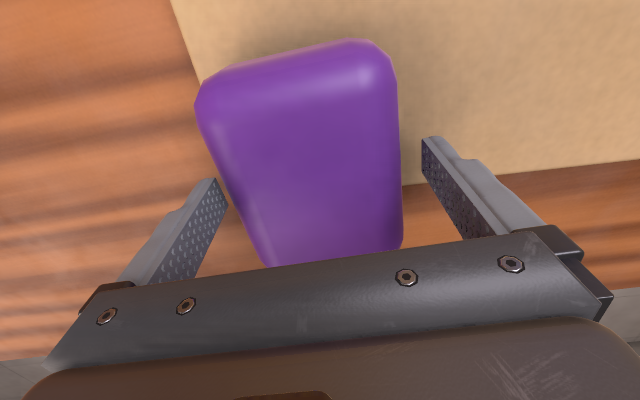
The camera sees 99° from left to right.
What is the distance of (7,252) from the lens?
232 mm

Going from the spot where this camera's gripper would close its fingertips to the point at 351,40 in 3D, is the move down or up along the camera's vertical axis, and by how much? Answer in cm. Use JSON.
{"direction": "up", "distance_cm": 4.9}

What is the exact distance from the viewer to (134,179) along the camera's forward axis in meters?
0.191

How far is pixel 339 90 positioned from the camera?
104mm

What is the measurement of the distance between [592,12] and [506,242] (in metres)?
0.148

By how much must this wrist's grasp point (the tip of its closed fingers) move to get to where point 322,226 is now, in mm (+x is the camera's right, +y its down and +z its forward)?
(3, 28, -12)

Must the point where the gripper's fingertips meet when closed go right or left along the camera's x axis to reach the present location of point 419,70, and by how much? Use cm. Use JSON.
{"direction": "right", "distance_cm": 5.3}

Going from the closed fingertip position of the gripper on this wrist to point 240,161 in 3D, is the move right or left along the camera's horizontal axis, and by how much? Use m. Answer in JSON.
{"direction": "left", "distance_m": 0.033}

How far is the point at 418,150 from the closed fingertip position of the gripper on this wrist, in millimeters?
66

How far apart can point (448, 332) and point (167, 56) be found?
176 mm

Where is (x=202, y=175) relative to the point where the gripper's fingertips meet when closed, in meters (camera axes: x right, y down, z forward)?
(-0.079, -0.003, 0.037)

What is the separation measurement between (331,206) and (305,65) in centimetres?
6.2

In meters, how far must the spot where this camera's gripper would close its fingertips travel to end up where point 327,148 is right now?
0.037

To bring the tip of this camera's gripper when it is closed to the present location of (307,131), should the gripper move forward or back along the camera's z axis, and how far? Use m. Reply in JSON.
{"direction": "back", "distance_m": 0.041}

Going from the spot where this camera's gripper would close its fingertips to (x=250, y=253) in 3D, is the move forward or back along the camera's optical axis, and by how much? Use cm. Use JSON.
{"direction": "forward", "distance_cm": 8.0}

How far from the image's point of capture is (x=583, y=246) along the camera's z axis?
0.743ft

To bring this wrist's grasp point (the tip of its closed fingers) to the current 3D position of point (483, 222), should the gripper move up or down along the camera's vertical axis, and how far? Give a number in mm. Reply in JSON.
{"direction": "down", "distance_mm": 21}

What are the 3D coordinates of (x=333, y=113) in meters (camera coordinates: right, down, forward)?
(0.005, -0.034, 0.107)

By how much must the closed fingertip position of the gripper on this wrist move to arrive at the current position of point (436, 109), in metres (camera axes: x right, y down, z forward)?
(0.067, -0.037, 0.004)

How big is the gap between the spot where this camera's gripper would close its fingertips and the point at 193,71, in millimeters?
89
